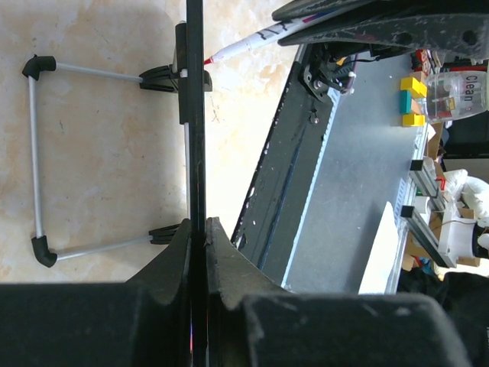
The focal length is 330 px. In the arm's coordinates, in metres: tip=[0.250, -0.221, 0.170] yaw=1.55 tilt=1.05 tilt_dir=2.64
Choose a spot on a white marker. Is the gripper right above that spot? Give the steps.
White marker: pixel (289, 27)
Going straight down, the gripper lands at: (78, 207)
Offset right in the picture ~ 0.085 m
Offset up in the picture ~ 0.123 m
Picture right, in the arm's axes = (cos(yaw), sin(yaw)) = (cos(1.55), sin(1.55)) = (0.021, 1.000)
Picture up, in the arm's axes = (-sin(yaw), cos(yaw)) = (-1.000, 0.021)
Move = offset right * picture right + offset up * picture up = 0.085 * (0.021, 1.000) + 0.123 * (-1.000, 0.021) = (-0.121, 0.088) m
Goal = tip + move = (0.250, -0.221) + (-0.121, 0.088) = (0.129, -0.133) m
Length of the move = sqrt((-0.121)**2 + 0.088**2) = 0.150 m
Lined up (within 0.02 m)? 0.150 >= 0.02, so no
